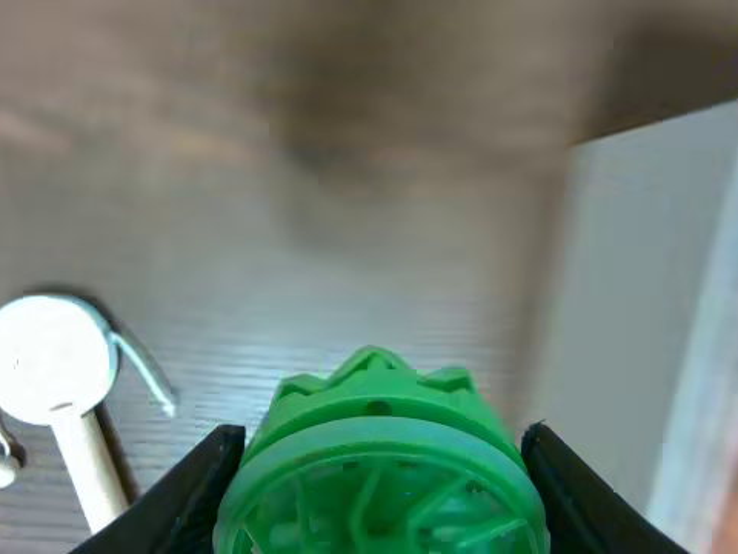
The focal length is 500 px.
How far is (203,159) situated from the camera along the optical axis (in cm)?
19.7

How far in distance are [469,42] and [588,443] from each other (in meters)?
0.182

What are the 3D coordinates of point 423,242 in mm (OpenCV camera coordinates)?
(23, -14, 209)

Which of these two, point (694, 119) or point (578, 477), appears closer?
point (578, 477)

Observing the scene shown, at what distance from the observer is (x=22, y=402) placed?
0.193 metres

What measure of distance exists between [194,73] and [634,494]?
0.875 feet

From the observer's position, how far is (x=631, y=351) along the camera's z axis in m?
0.222

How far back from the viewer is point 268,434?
7.9cm

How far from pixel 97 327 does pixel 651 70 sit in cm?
24.8

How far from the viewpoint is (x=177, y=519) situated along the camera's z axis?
0.060 meters

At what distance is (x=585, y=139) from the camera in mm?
209

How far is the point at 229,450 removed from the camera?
0.262 feet

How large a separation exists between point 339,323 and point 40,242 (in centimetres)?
12.2

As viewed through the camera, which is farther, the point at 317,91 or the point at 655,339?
the point at 655,339

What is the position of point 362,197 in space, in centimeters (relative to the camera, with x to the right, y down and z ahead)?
(-0.3, -3.2, 20.4)

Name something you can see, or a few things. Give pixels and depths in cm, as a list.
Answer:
- pale wooden stick (91, 471): 19.5 cm

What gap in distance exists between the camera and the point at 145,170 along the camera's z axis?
7.71 inches

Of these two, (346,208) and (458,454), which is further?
(346,208)
